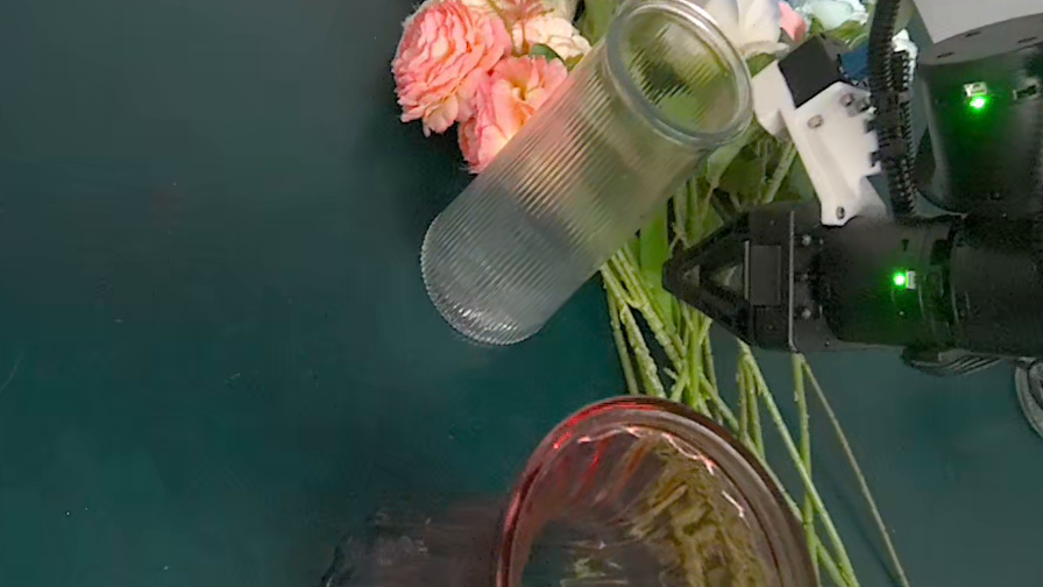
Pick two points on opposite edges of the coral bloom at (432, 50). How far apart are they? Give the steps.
Actual span ≈ 5.2 cm
Opposite edges: (403, 31), (479, 81)
Span in pixels = sqrt((479 - 403)^2 + (81 - 31)^2) = 91 px
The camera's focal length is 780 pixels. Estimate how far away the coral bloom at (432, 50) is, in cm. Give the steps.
Distance from the camera = focal length * actual span / span in pixels = 780 * 5.2 / 91 = 44.6 cm
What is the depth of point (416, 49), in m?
0.437
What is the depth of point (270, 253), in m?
0.421
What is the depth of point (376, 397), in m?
0.411
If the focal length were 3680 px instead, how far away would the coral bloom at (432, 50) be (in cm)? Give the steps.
Distance from the camera = focal length * actual span / span in pixels = 3680 * 5.2 / 91 = 210.3 cm
